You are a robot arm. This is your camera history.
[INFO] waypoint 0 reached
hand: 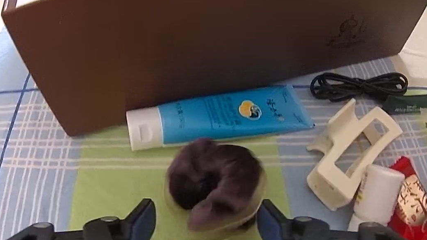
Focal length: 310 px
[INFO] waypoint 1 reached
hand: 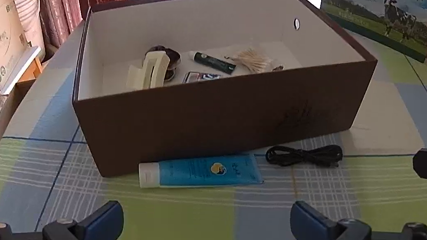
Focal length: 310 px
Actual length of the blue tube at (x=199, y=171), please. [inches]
5.6 inches
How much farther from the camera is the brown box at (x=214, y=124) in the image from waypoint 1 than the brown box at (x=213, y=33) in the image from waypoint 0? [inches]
5.9 inches
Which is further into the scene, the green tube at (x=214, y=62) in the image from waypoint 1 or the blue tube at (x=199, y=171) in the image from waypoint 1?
the green tube
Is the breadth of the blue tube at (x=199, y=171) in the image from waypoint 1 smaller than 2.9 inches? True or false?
true
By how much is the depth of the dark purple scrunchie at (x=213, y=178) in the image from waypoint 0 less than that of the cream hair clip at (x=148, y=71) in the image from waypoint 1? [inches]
11.2 inches
